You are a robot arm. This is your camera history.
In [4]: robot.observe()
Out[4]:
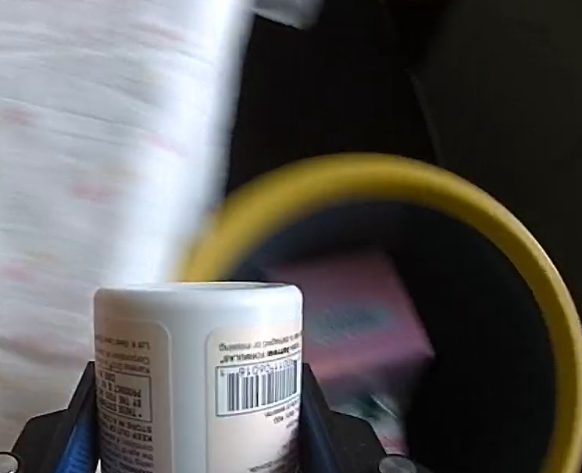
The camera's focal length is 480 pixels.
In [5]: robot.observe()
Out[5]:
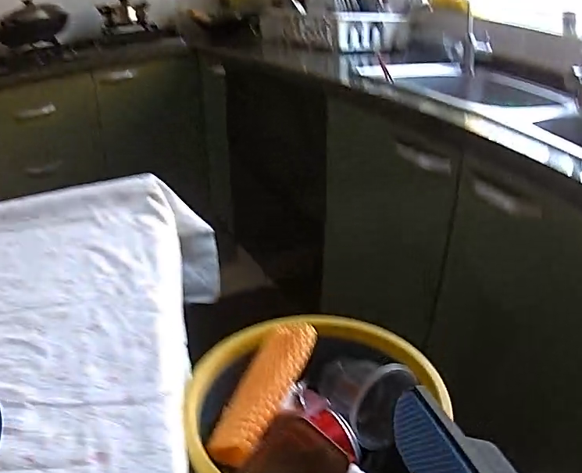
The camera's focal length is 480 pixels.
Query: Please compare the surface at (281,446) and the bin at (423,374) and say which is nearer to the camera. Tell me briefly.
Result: Looks like the surface at (281,446).
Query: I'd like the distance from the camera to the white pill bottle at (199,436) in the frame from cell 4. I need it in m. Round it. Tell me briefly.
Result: Maybe 0.08 m.
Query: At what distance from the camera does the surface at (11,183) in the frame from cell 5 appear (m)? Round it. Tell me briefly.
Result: About 1.54 m from the camera.
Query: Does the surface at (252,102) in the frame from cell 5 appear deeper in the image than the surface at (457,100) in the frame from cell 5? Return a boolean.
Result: true
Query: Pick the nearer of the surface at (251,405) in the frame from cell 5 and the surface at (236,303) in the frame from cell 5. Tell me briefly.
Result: Looks like the surface at (251,405) in the frame from cell 5.
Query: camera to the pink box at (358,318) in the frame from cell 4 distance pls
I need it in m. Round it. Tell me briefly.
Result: Approximately 0.27 m.
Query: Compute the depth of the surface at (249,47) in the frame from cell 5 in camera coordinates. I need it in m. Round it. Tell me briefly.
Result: That's 1.48 m.
